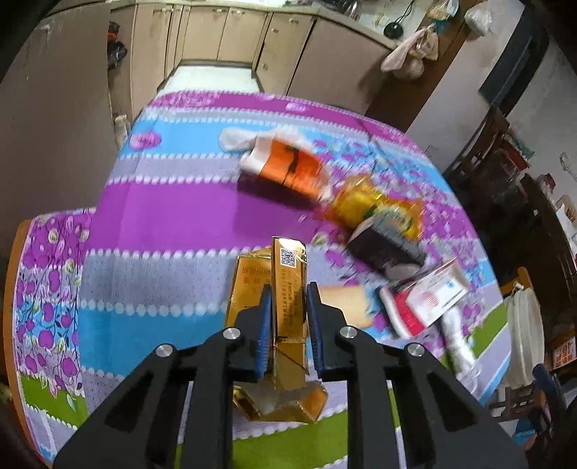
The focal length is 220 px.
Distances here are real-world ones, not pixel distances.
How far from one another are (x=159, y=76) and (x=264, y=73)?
0.81 meters

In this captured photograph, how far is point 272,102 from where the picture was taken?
328 millimetres

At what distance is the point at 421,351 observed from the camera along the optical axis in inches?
2.42

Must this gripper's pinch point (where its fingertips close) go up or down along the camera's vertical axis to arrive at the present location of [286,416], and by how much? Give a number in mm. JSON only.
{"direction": "down", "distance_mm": 57}

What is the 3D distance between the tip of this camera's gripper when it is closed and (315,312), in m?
0.04

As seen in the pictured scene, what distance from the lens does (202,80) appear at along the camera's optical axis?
4.780 feet

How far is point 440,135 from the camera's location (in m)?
1.02

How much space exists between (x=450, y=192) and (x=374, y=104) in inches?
39.11

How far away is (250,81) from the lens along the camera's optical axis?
64.85 inches

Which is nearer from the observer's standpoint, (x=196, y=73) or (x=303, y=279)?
(x=303, y=279)

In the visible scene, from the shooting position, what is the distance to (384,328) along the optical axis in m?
0.17

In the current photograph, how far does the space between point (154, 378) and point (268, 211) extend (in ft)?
0.55

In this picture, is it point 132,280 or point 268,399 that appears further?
point 132,280

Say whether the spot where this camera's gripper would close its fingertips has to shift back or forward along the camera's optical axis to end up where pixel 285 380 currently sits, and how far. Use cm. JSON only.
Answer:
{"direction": "back", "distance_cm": 4.2}

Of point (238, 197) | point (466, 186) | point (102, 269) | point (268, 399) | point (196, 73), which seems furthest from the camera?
point (196, 73)

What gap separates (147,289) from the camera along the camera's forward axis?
131 millimetres

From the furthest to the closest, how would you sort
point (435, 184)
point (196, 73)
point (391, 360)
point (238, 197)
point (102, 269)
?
point (196, 73) → point (435, 184) → point (238, 197) → point (102, 269) → point (391, 360)

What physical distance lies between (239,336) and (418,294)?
0.19 metres

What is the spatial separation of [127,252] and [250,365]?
0.457 ft

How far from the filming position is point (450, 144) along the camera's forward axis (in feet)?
3.59

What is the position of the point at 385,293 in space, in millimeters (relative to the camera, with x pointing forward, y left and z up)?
(181, -85, -50)

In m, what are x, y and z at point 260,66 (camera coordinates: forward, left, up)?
(1.464, 0.255, 1.479)

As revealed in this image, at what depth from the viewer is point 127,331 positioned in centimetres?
11.0

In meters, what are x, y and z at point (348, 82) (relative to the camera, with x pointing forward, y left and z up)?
(0.952, -0.314, 0.848)

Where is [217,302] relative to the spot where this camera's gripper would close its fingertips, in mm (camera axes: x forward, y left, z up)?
(14, 51, -10)

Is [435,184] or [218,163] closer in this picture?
[218,163]

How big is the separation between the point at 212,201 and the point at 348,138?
25.7 centimetres
